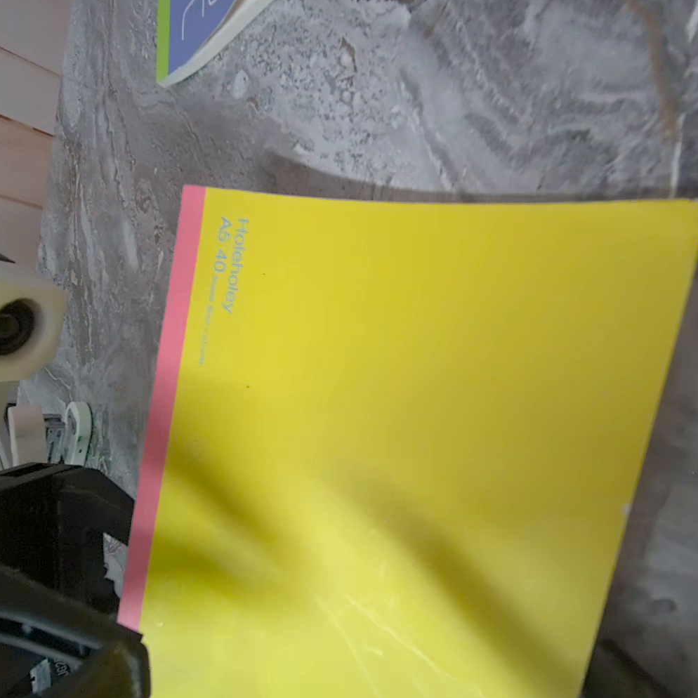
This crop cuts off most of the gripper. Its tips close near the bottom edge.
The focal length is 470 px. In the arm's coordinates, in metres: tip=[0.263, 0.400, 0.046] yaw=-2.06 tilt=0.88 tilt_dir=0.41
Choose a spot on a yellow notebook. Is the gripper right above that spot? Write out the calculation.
Yellow notebook: pixel (411, 365)
Spot straight below the gripper: (437, 630)
Gap right in the image ≈ -0.006 m
Gap up in the image ≈ 0.060 m
Image right, in the arm's axes = (cos(yaw), sin(yaw)) = (cos(-2.06), sin(-2.06)) = (-0.470, -0.883)
Image up, in the arm's axes = (-sin(yaw), cos(yaw)) = (0.883, -0.470)
Move = gap right · image right + gap up · image up = -0.006 · (-0.470, -0.883) + 0.060 · (0.883, -0.470) = (0.056, -0.023) m
Goal = tip + move = (0.263, 0.400) + (0.056, -0.023) = (0.319, 0.377) m
Distance to move = √(0.056² + (-0.023)²) = 0.061 m
Lined up (within 0.02 m)? 0.061 ≥ 0.02, so no
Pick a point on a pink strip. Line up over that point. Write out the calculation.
Pink strip: pixel (181, 298)
Spot straight below the gripper: (437, 630)
Gap right in the image ≈ -0.090 m
Gap up in the image ≈ 0.086 m
Image right, in the arm's axes = (cos(yaw), sin(yaw)) = (cos(-2.06), sin(-2.06)) = (-0.470, -0.883)
Image up, in the arm's axes = (-sin(yaw), cos(yaw)) = (0.883, -0.470)
Move = gap right · image right + gap up · image up = -0.090 · (-0.470, -0.883) + 0.086 · (0.883, -0.470) = (0.118, 0.039) m
Goal = tip + move = (0.263, 0.400) + (0.118, 0.039) = (0.381, 0.439) m
Distance to move = √(0.118² + 0.039²) = 0.124 m
Lined up to begin with (within 0.02 m)? 0.124 ≥ 0.02, so no
